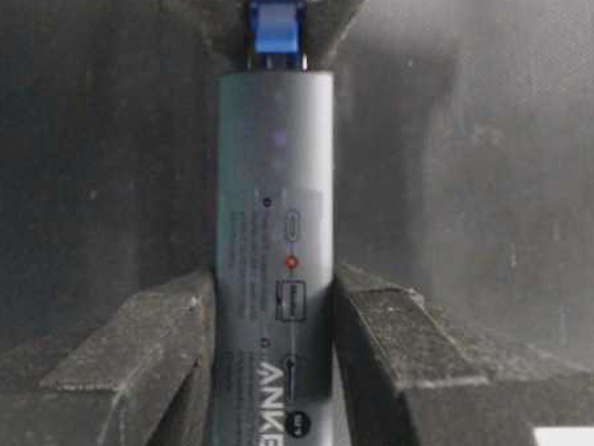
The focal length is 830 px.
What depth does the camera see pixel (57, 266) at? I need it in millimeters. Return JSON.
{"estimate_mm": 150}
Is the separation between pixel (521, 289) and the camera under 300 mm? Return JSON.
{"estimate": true}
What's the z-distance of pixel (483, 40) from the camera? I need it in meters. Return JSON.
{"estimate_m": 0.163}
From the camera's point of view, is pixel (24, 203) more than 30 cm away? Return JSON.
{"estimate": false}
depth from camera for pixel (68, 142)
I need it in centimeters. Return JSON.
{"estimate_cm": 15.5}
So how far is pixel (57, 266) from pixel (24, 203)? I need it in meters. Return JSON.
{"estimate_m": 0.013}
